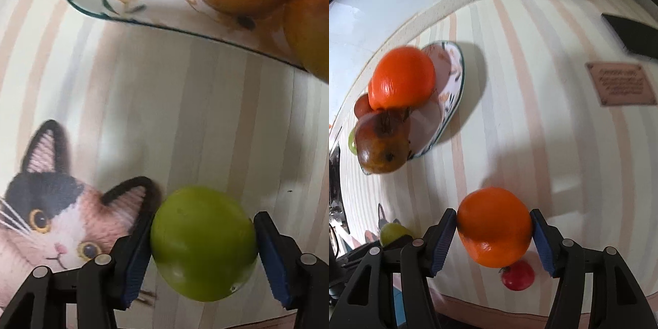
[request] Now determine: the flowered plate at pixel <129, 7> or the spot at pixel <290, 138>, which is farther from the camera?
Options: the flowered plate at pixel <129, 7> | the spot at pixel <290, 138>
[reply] the spot at pixel <290, 138>
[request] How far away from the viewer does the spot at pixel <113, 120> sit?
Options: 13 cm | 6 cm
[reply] 13 cm
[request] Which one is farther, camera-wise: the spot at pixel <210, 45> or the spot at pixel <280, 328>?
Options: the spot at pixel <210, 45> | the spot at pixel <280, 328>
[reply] the spot at pixel <280, 328>
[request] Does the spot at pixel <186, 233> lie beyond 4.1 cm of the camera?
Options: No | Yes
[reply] Yes
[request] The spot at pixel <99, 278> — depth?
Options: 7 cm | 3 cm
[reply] 7 cm
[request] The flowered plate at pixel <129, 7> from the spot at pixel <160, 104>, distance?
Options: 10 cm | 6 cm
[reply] 6 cm
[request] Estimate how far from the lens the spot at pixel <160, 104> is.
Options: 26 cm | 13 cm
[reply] 13 cm
